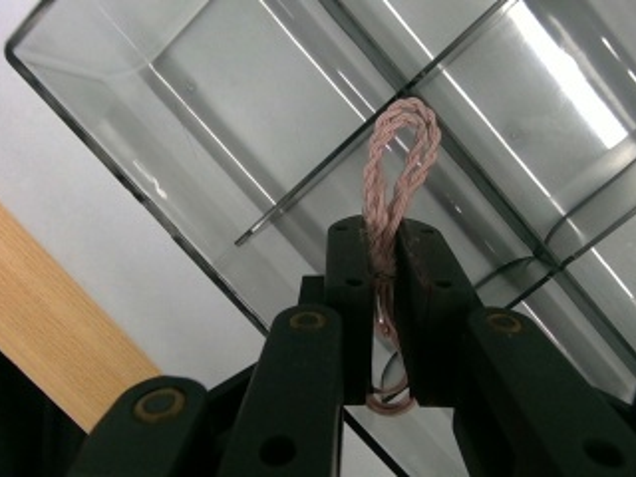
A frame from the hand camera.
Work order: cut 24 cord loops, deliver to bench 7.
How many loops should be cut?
The work order says to cut 24 cord loops.

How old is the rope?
I can't tell the rope's age from the photo.

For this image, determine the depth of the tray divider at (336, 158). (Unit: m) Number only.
0.131

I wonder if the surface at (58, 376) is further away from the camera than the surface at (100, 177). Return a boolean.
true

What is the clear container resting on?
It is resting on a plain, whitish surface.

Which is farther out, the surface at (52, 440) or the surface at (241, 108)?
surface at (52, 440)

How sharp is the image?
Slightly soft and grainy

